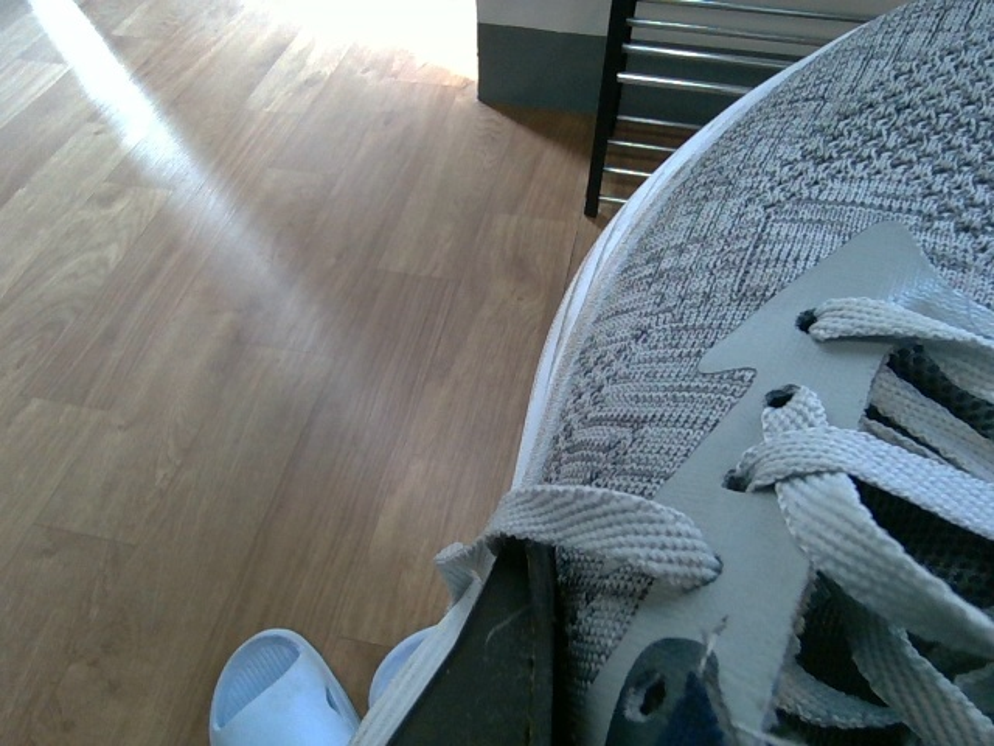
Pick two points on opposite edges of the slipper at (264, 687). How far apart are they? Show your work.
Real size ≈ 10.2 cm
Opposite edges: (216, 687), (342, 687)
Size in the image = 342 - 216 = 126 px
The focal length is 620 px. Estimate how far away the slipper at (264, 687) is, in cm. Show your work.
Depth = focal length · real size / size in the image = 620 · 10.2 / 126 = 50.2 cm
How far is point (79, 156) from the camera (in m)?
0.91
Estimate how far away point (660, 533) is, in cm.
6.8
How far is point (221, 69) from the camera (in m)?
1.07
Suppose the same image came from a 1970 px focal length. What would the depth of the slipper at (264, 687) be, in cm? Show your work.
Depth = focal length · real size / size in the image = 1970 · 10.2 / 126 = 159.5 cm
